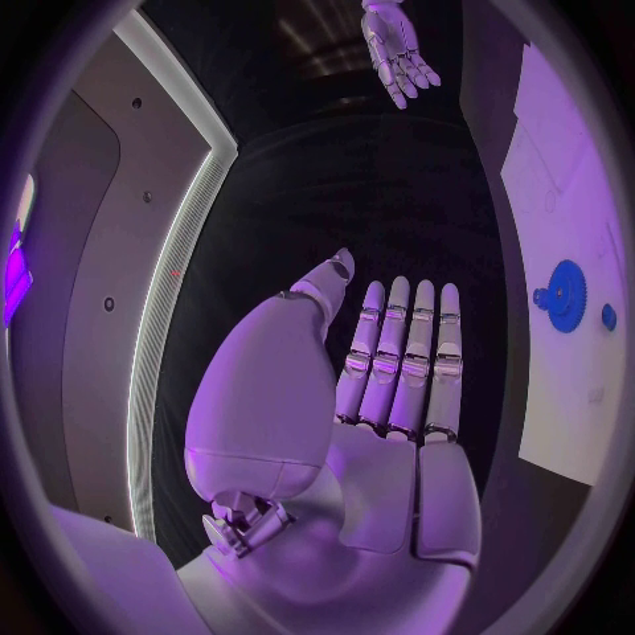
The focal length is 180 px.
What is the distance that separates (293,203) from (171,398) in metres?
1.207

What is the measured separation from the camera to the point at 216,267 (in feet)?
3.129

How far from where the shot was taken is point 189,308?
3.218 ft

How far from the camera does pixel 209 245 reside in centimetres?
104.8

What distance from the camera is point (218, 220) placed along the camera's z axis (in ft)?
3.543

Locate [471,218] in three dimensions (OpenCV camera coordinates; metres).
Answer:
(0.564, -0.295, 0.485)

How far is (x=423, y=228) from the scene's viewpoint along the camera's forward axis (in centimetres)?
55.5

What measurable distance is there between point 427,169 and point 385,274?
0.457 metres

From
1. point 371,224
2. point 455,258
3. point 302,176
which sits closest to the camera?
point 455,258

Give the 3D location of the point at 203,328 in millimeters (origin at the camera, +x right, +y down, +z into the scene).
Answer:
(-659, 49, 886)

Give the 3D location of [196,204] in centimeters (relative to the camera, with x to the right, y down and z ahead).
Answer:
(-95.8, -70.5, 109.2)

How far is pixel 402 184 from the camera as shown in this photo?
0.619 m

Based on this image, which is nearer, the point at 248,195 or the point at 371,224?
the point at 371,224

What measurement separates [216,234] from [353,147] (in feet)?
3.128

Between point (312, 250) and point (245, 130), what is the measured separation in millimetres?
1289

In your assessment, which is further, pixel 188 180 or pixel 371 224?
pixel 188 180

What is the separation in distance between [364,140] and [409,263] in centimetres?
62.0

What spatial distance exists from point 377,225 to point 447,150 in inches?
20.00

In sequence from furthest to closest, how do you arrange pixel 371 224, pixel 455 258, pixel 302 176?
1. pixel 302 176
2. pixel 371 224
3. pixel 455 258

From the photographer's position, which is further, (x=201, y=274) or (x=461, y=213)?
(x=201, y=274)

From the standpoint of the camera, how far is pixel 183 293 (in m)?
1.056

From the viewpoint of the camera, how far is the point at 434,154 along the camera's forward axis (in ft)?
1.915

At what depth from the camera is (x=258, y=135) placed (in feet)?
3.830
